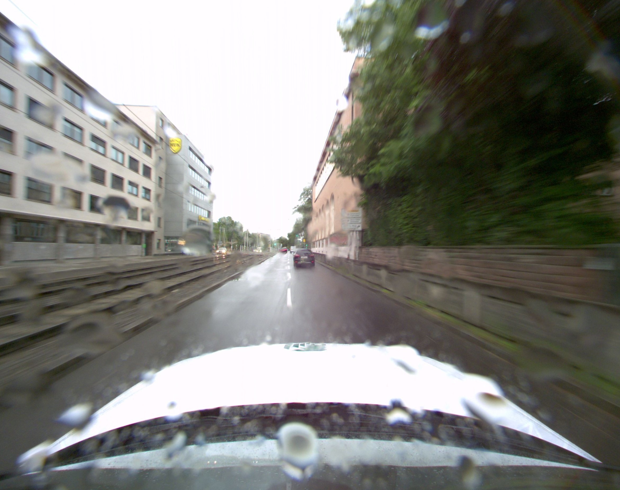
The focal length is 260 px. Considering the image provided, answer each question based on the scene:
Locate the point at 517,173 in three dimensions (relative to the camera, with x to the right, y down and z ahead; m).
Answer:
(5.27, -1.80, 6.72)

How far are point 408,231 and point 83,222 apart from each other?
94.1ft

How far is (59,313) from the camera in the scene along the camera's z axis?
5.72 meters

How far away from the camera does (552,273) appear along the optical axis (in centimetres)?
527

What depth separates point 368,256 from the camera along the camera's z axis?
56.0ft

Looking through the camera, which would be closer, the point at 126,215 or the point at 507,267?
the point at 507,267

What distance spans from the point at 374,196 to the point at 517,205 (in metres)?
9.13

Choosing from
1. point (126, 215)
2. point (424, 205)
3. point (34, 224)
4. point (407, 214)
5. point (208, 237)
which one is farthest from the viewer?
point (208, 237)

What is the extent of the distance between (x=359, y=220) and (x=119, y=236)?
27.9 meters

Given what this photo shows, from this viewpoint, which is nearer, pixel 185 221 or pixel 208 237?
pixel 185 221

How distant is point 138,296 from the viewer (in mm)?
7919

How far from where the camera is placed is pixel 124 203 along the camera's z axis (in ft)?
98.2

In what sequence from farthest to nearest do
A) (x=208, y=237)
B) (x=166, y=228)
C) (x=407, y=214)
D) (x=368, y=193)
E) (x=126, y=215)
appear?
(x=208, y=237)
(x=166, y=228)
(x=126, y=215)
(x=368, y=193)
(x=407, y=214)

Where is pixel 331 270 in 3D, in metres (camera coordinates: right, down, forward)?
(1.42, 1.67, 17.21)

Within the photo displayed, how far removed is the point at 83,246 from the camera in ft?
78.2

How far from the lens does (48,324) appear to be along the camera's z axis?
16.2 ft

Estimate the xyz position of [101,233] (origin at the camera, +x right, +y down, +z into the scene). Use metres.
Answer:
(-23.65, -1.23, 28.32)

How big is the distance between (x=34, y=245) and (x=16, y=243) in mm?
1285

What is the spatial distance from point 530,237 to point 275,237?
236ft

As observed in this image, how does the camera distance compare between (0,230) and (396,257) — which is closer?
(396,257)

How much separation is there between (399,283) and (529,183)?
403cm

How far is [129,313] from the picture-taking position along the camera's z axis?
18.1 ft

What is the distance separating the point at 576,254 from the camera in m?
4.87
